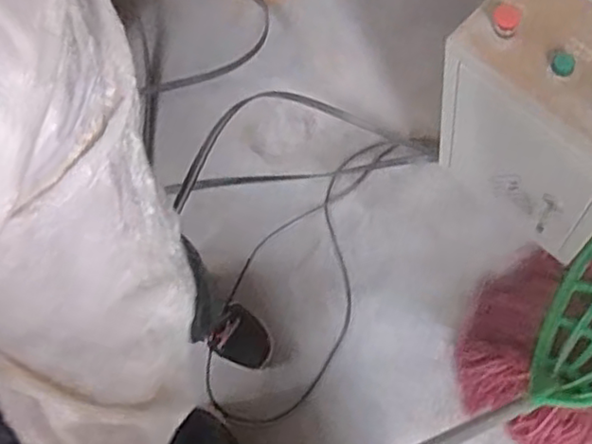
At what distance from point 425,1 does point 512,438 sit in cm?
98.4

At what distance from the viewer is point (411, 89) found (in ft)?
4.69

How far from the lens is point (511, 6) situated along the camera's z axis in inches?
32.83

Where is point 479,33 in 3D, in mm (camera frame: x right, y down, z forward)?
(246, -253, 833)

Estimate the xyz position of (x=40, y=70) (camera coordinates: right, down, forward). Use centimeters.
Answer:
(-7.2, -4.4, 20.5)

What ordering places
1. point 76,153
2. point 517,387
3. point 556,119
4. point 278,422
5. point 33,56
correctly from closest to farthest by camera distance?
point 33,56 → point 76,153 → point 556,119 → point 517,387 → point 278,422

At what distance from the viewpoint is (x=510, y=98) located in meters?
0.82

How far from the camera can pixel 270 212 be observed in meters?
1.42

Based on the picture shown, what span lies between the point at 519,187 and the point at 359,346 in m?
0.48

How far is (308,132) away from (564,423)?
80.3cm

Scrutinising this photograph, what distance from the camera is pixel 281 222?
1.42m

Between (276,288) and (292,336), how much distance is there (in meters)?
0.11

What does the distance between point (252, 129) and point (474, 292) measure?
61.6 cm

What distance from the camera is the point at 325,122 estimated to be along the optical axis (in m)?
1.44

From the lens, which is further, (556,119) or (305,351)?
(305,351)

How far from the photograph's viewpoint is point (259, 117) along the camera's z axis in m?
1.49

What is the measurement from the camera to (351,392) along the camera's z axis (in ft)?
4.12

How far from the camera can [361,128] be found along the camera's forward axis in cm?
140.6

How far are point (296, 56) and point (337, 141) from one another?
279 mm

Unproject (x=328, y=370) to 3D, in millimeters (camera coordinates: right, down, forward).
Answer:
(69, 293, 1286)

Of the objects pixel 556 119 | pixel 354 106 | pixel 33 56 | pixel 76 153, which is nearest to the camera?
pixel 33 56

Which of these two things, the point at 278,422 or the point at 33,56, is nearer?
the point at 33,56

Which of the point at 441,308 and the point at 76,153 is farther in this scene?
the point at 441,308
